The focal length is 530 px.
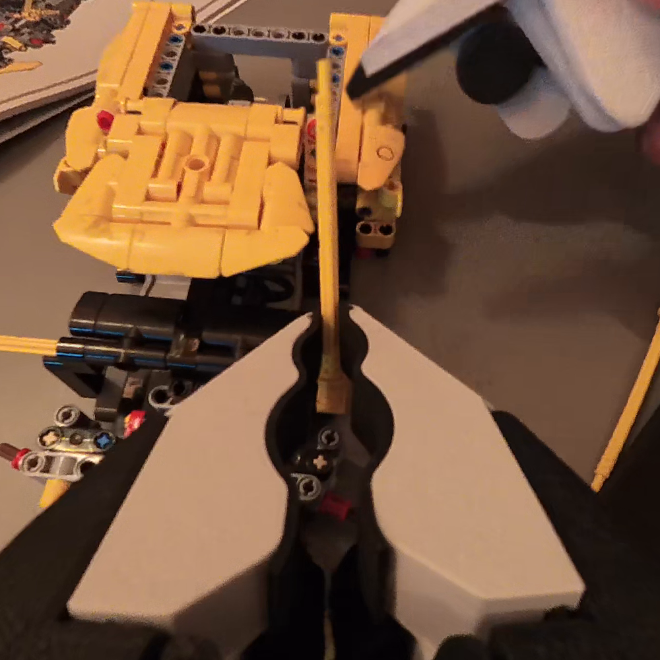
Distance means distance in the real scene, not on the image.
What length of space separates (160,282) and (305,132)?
0.252ft

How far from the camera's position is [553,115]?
19.7 cm

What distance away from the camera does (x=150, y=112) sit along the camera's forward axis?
169 mm

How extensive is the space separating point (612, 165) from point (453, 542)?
0.770 ft

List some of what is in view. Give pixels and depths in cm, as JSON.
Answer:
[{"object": "yellow model", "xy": [185, 183], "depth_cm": 15.2}, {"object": "thin yellow rod", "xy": [328, 209], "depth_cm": 14.2}]

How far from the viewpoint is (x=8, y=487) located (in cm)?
17.6

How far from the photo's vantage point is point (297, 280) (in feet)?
0.550

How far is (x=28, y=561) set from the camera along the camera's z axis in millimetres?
68

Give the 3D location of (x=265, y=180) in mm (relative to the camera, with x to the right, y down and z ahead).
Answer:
(-18, -41, 152)

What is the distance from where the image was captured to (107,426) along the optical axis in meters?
0.169

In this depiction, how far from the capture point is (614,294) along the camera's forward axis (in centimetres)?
21.3

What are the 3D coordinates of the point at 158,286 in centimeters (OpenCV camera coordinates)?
(-6.3, -1.5, 19.8)

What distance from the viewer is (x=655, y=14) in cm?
13.6
